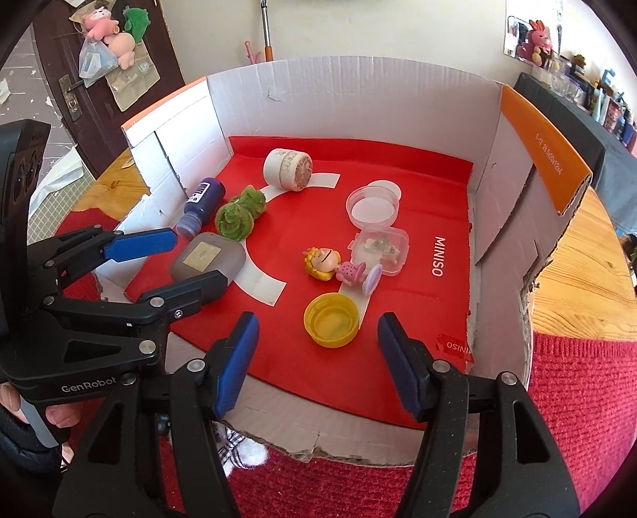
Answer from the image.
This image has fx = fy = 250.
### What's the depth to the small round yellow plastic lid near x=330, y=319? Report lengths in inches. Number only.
5.5

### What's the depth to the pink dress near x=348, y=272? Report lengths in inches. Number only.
5.7

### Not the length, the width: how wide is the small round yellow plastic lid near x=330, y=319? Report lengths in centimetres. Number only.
3.0

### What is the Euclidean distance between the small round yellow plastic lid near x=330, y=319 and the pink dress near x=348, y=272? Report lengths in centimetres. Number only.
3.0

